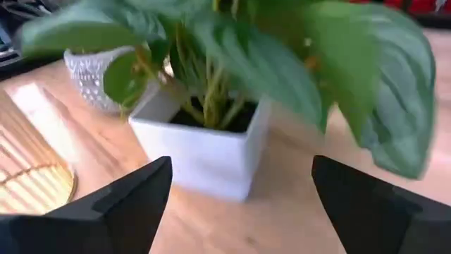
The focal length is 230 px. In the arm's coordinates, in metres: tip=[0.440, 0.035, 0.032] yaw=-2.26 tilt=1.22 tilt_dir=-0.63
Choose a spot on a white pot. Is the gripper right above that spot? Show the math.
White pot: at (215, 155)
Where the gripper would land: (255, 220)
Gap right in the picture ≈ -0.018 m
Gap up in the picture ≈ 0.020 m
Picture right, in the arm's axes = (cos(yaw), sin(yaw)) = (cos(-2.26), sin(-2.26)) = (-0.636, -0.772)
Picture up, in the arm's axes = (-sin(yaw), cos(yaw)) = (0.772, -0.636)
Move = gap right * picture right + gap up * picture up = -0.018 * (-0.636, -0.772) + 0.020 * (0.772, -0.636) = (0.027, 0.001) m
Target = tip + move = (0.440, 0.035) + (0.027, 0.001) = (0.467, 0.036) m
Length of the move = sqrt(0.027^2 + 0.001^2) = 0.027 m
Lined up (within 0.02 m)? 0.027 >= 0.02, so no
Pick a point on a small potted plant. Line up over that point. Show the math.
Small potted plant: at (226, 55)
Where the gripper would land: (255, 220)
Gap right in the picture ≈ -0.002 m
Gap up in the picture ≈ 0.017 m
Picture right, in the arm's axes = (cos(yaw), sin(yaw)) = (cos(-2.26), sin(-2.26)) = (-0.636, -0.772)
Picture up, in the arm's axes = (-sin(yaw), cos(yaw)) = (0.772, -0.636)
Move = gap right * picture right + gap up * picture up = -0.002 * (-0.636, -0.772) + 0.017 * (0.772, -0.636) = (0.014, -0.009) m
Target = tip + move = (0.440, 0.035) + (0.014, -0.009) = (0.454, 0.026) m
Length of the move = sqrt(0.014^2 + (-0.009)^2) = 0.017 m
Lined up before moving (within 0.02 m)? 0.017 < 0.02, so yes
